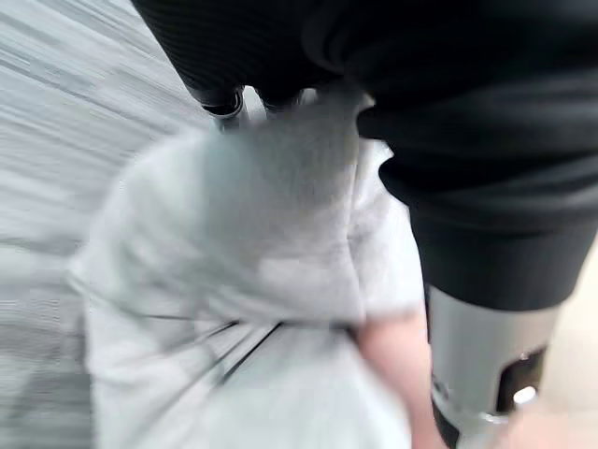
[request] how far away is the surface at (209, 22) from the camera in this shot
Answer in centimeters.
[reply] ~6.8 cm.
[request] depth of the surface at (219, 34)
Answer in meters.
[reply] ~0.071 m.
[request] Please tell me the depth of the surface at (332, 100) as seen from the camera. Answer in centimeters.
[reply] ~12.2 cm.
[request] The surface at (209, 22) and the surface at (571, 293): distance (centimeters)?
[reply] ~10.0 cm.
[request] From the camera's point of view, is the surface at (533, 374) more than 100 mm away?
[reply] No.
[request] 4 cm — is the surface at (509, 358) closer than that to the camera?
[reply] No.
